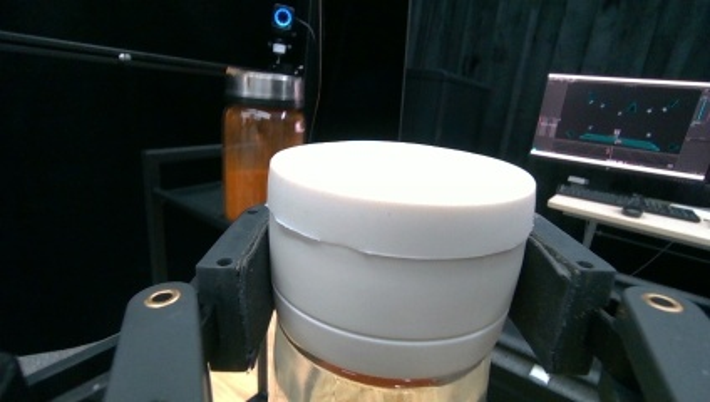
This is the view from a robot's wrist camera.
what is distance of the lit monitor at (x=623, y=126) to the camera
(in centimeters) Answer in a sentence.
From the viewpoint of this photo, the lit monitor at (x=623, y=126) is 163.7 centimeters away.
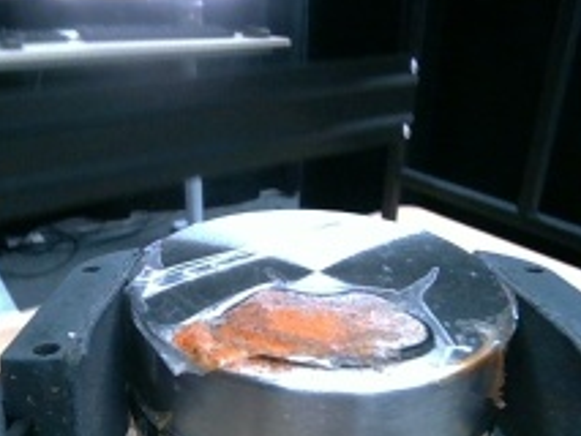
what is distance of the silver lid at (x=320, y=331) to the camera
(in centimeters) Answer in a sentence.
From the viewpoint of this photo, the silver lid at (x=320, y=331) is 7.7 centimeters away.
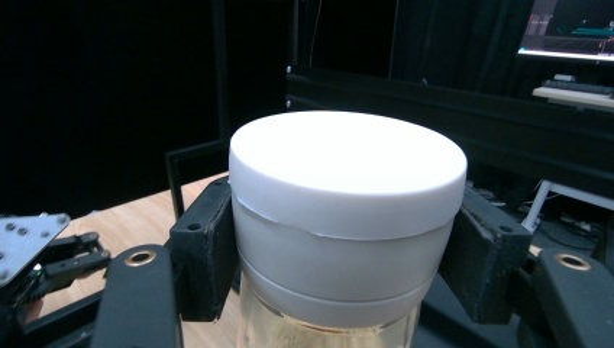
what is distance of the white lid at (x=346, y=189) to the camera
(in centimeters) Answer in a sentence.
From the viewpoint of this photo, the white lid at (x=346, y=189) is 5.9 centimeters away.
